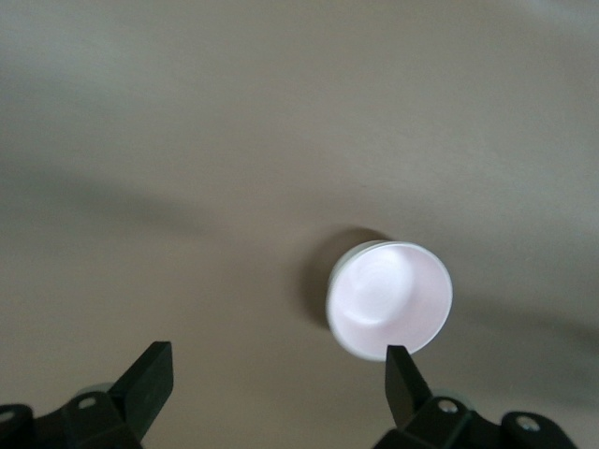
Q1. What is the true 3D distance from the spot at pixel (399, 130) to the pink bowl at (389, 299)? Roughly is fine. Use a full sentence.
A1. The distance from the spot at pixel (399, 130) to the pink bowl at (389, 299) is 16 centimeters.

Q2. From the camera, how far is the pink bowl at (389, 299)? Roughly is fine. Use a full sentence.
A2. Measured from the camera, the pink bowl at (389, 299) is 36 centimeters away.

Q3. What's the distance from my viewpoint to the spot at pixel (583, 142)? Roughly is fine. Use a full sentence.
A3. The image puts the spot at pixel (583, 142) at a depth of 37 centimeters.

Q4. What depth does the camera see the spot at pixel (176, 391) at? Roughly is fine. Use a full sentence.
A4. In camera coordinates, the spot at pixel (176, 391) has a depth of 38 centimeters.

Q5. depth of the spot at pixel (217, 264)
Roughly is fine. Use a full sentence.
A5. The camera sees the spot at pixel (217, 264) at a depth of 35 centimeters.

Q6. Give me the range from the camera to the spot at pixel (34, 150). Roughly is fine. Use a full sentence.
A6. In this image, the depth of the spot at pixel (34, 150) is roughly 31 centimeters.

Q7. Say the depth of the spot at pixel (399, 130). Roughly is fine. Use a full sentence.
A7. Relative to the camera, the spot at pixel (399, 130) sits at a depth of 35 centimeters.

